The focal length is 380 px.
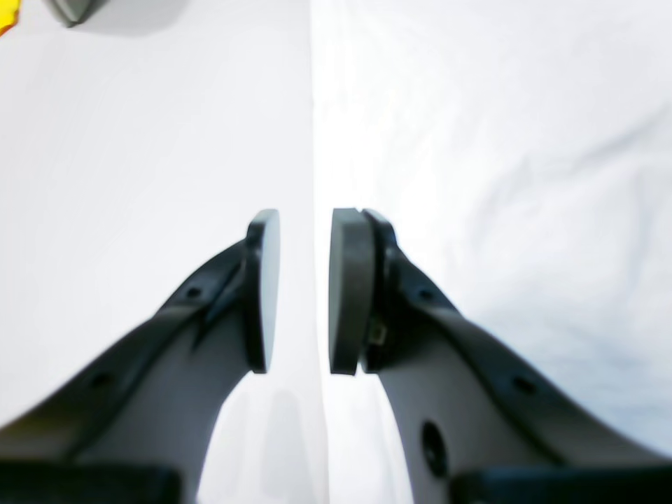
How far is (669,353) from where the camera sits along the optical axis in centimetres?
19.5

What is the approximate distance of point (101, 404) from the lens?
0.178ft

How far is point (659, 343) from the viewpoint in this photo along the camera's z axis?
197mm

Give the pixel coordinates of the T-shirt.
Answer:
[536,174]

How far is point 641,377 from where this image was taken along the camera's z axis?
0.19 metres
